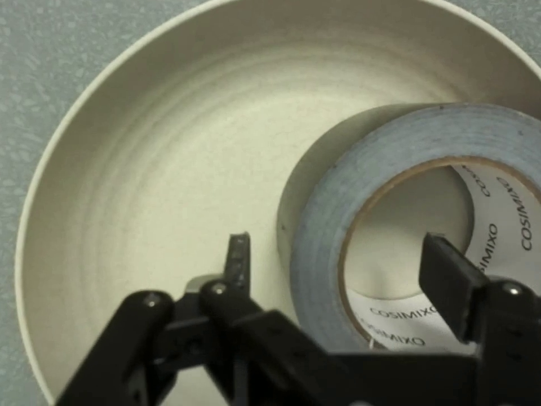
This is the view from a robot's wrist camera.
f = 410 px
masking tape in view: yes
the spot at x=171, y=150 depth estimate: 7 inches
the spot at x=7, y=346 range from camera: 8 inches
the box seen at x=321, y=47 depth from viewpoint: box not found
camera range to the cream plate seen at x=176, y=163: 7 inches
